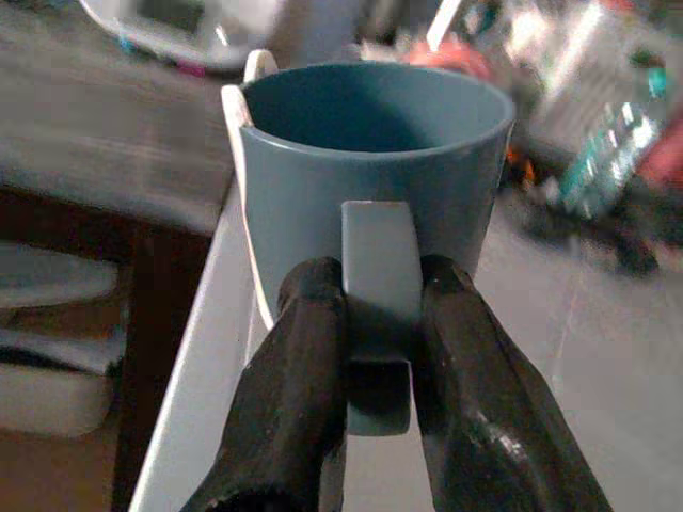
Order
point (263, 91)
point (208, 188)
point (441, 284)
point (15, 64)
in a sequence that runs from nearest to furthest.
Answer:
point (441, 284) → point (263, 91) → point (208, 188) → point (15, 64)

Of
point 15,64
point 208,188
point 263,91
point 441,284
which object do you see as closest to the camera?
point 441,284

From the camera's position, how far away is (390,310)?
77mm

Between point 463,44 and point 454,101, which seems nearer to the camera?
point 454,101

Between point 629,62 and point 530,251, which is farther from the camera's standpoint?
point 629,62

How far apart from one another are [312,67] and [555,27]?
62.0 cm

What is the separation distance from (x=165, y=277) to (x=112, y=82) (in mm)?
294

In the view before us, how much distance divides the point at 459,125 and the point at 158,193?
0.261 metres

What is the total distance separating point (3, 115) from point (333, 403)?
16.73 inches

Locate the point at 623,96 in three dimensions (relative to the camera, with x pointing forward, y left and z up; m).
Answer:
(0.583, -0.383, 0.209)

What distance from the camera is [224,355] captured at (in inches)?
8.68

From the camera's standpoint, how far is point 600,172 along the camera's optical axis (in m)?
0.581

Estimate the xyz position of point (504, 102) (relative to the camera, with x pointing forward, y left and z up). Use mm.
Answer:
(120, -45, 41)

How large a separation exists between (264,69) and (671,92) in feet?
2.056

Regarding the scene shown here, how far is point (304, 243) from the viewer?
0.343 feet

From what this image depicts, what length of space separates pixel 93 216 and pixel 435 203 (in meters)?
0.295

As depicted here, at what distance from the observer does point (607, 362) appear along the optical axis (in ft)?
1.155

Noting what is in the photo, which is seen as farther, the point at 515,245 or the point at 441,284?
the point at 515,245

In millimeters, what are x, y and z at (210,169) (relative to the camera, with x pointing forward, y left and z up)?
(395, 121, 75)

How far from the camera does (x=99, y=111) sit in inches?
16.65

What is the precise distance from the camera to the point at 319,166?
0.090 meters

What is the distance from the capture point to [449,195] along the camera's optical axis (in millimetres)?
98

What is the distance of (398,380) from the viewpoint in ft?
0.283
